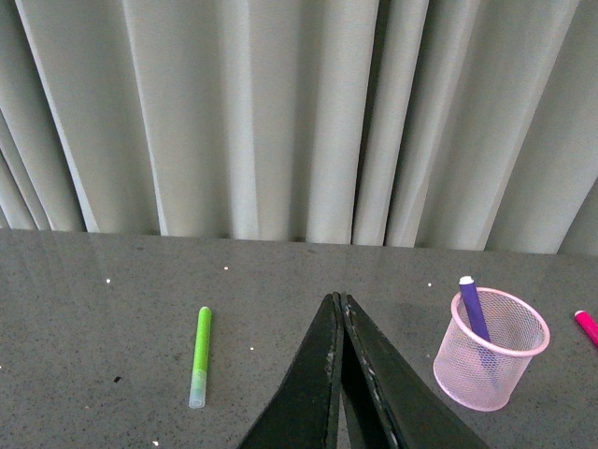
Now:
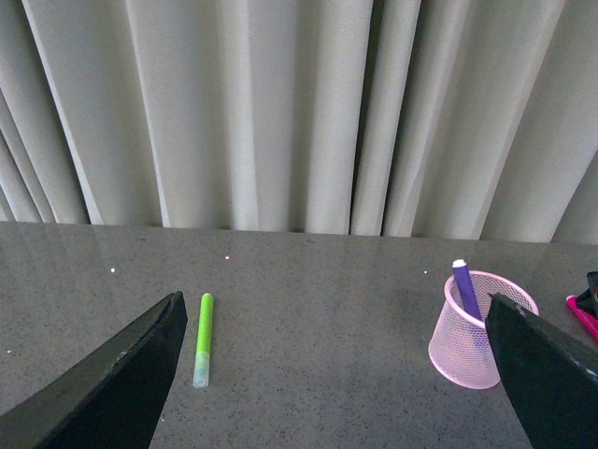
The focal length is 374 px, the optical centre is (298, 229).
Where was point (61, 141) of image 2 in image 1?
[56, 147]
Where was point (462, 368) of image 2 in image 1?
[469, 389]
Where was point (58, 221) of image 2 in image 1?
[53, 228]
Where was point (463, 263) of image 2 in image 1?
[471, 280]
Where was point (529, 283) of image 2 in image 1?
[536, 297]
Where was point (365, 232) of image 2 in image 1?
[368, 242]
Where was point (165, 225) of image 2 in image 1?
[163, 234]
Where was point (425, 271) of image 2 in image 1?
[429, 284]
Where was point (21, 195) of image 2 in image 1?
[16, 201]
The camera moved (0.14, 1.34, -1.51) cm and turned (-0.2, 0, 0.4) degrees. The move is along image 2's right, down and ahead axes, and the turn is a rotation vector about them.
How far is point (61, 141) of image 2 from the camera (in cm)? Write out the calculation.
In image 1: (56, 147)
Lens distortion: small
Corrected for the turn = (56, 147) rotated by (0.2, 0, -0.4) degrees = (55, 147)
Shift in x = 55 - 61 = -6 px, too small to triangulate
Depth by eye ≈ 57.8 cm
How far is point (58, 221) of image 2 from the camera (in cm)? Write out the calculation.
In image 1: (53, 228)
Lens distortion: small
Corrected for the turn = (53, 228) rotated by (0.2, 0, -0.4) degrees = (53, 228)
Shift in y = 228 - 221 = 7 px, too small to triangulate
Depth by eye ≈ 64.8 cm
